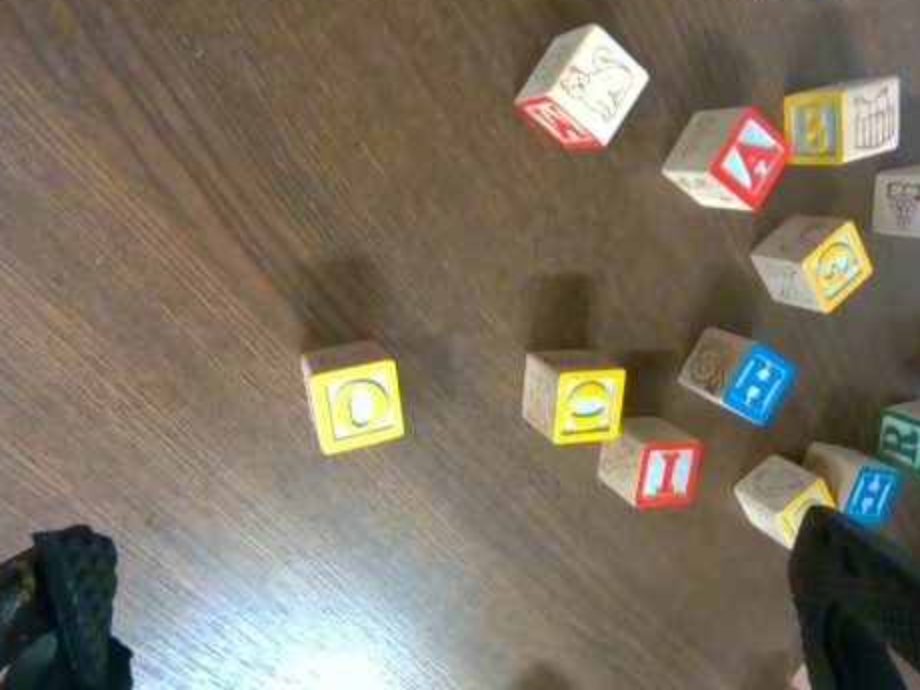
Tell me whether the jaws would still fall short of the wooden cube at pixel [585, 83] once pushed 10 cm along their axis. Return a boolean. True
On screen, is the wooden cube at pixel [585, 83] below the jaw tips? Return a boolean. False.
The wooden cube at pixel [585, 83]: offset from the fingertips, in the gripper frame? It's 5.4 cm right, 5.1 cm up and 17.2 cm forward.
